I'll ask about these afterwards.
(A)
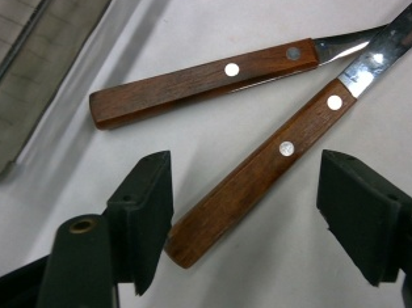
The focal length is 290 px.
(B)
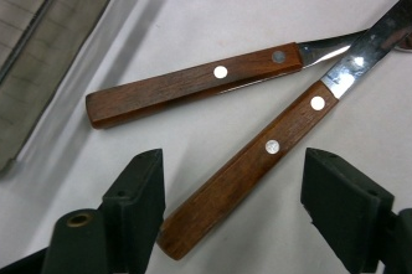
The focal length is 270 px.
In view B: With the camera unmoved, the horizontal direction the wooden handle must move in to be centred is right.
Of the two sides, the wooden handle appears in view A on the left.
